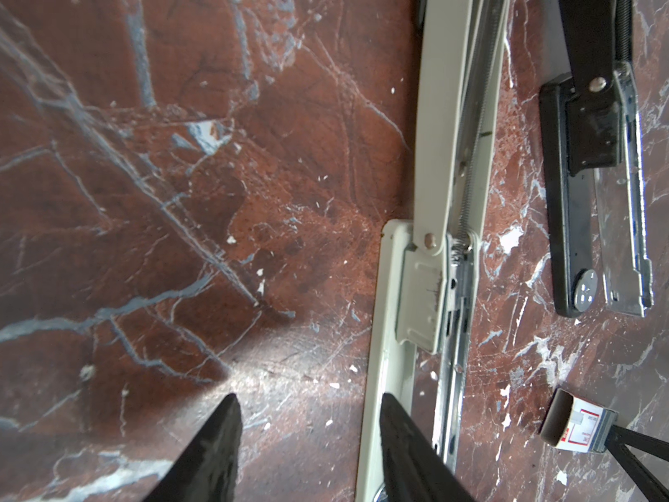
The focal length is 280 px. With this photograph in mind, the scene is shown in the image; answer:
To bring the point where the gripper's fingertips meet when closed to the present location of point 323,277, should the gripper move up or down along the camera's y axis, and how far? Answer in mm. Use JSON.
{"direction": "up", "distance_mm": 40}

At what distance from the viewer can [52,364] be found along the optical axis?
0.076 meters

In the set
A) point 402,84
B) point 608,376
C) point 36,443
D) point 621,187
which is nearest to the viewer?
point 36,443

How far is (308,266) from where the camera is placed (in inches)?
4.48

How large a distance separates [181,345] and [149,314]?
1.5 centimetres

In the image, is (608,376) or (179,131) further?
(608,376)

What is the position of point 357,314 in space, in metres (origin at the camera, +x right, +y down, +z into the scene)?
(0.010, 0.027, 0.130)

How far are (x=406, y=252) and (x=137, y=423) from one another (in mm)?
118

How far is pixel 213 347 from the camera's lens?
0.100 metres

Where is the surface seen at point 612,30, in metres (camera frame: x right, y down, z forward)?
(0.126, -0.094, 0.141)

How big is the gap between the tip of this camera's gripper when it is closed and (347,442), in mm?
61

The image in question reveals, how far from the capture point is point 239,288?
0.101 meters

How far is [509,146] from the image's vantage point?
0.163 metres

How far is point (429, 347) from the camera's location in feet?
0.386

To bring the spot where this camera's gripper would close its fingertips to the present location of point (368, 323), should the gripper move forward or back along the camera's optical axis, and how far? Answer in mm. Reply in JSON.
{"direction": "forward", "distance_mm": 41}

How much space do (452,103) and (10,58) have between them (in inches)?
5.11

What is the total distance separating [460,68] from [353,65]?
0.126 ft

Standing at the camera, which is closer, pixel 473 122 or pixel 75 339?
pixel 75 339

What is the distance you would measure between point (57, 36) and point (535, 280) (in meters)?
0.253

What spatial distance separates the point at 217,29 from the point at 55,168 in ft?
0.200

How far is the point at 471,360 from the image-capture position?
0.587 feet

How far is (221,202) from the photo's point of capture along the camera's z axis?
0.093 m

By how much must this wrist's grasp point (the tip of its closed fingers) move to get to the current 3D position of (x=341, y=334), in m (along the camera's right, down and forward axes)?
(0.012, -0.015, 0.034)

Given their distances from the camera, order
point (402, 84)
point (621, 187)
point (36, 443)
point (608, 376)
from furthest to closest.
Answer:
point (608, 376) > point (621, 187) > point (402, 84) > point (36, 443)

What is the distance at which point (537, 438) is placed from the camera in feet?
0.787

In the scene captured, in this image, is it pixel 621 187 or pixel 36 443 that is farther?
pixel 621 187

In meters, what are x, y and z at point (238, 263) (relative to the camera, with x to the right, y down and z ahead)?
(-0.035, 0.004, 0.099)
